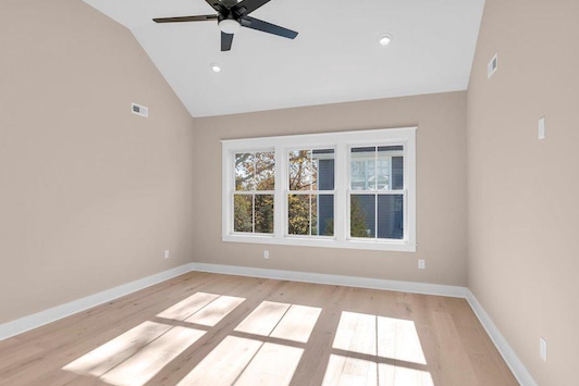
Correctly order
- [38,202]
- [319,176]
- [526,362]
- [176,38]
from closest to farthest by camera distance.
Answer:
[526,362] → [38,202] → [176,38] → [319,176]

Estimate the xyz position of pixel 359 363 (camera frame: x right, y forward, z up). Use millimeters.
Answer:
(533, 2379, -1308)

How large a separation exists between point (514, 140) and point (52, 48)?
424 centimetres

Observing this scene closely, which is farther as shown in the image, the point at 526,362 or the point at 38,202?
the point at 38,202

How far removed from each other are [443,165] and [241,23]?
3000mm

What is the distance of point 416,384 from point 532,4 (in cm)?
261

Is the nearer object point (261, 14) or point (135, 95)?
point (261, 14)

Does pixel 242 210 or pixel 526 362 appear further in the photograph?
pixel 242 210

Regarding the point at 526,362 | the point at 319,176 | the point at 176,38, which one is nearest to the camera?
the point at 526,362

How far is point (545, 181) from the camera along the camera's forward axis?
1888 millimetres

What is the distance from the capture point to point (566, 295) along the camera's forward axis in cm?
162

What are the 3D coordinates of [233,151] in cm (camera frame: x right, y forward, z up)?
(-95, 525, 69)

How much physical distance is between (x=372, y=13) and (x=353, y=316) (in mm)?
3193

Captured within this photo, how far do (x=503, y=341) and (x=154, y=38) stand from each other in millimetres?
4955

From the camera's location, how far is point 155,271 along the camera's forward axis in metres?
4.44

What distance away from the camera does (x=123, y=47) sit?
3938mm

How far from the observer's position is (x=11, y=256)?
273 cm

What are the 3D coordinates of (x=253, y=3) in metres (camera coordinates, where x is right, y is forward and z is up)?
(-0.28, 2.41, 1.43)

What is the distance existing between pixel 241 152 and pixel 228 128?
441mm

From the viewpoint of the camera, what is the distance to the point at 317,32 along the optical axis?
3.63 meters

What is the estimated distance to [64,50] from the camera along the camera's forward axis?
3224 mm

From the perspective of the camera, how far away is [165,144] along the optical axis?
470 centimetres

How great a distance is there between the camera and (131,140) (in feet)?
13.3
